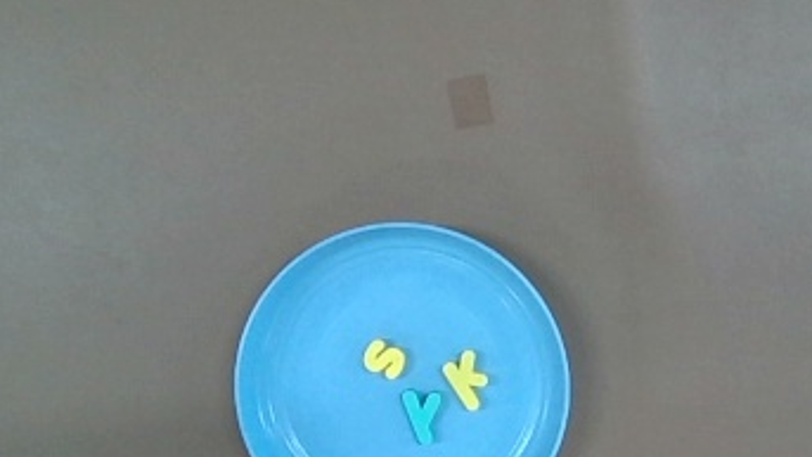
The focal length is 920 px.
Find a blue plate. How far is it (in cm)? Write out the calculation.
Position in the image: (337, 443)
Edge pixels: (235, 387), (569, 387)
Span in the image = 569 - 235 = 334 px
Real span: about 19.7 cm
Distance = focal length * real span / span in the image = 920 * 19.7 / 334 = 54.3 cm
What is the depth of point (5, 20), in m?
0.540
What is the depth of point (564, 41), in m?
0.545
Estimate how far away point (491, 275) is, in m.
0.548
